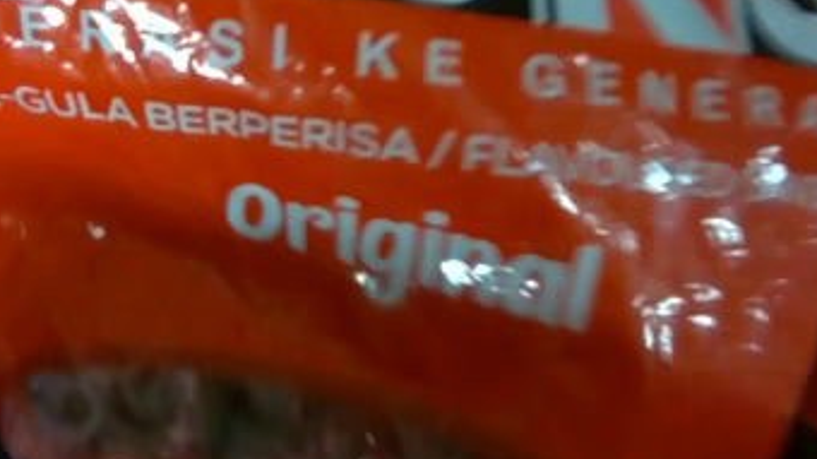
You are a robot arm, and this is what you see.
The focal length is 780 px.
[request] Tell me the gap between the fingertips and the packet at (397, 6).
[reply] 5.4 cm
